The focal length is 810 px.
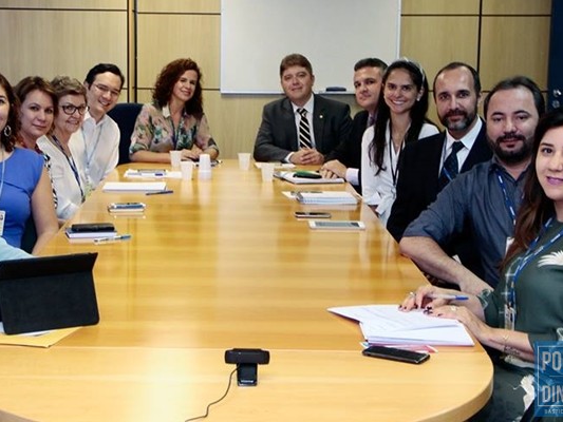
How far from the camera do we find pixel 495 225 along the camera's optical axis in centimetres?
287

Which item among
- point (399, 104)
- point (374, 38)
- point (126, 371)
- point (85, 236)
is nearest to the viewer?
point (126, 371)

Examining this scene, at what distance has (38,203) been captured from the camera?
136 inches

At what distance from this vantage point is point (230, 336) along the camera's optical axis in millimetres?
1802

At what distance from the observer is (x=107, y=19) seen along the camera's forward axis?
709 cm

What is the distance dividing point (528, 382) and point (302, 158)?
3.67 metres

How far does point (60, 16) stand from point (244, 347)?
6.03 m

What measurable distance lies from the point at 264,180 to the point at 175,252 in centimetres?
198

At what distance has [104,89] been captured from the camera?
5.47 meters

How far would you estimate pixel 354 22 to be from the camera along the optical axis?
707 centimetres

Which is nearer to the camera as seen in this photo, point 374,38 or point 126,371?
point 126,371

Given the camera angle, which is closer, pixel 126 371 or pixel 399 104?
pixel 126 371

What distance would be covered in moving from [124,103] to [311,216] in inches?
127

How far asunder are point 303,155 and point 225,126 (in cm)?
186

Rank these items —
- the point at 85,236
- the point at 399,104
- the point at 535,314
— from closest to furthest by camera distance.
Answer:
the point at 535,314 < the point at 85,236 < the point at 399,104

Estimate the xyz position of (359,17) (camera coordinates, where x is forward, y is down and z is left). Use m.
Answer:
(7.06, -1.70, -0.69)

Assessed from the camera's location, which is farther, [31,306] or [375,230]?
[375,230]

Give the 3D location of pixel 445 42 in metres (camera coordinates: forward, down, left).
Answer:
(7.08, -1.48, -1.44)

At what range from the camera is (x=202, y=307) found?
203 cm

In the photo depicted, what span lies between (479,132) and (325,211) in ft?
2.47

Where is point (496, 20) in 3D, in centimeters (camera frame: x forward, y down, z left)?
(704, -167, -188)

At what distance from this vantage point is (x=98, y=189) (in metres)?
4.04

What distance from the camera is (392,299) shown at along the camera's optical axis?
2.13 meters
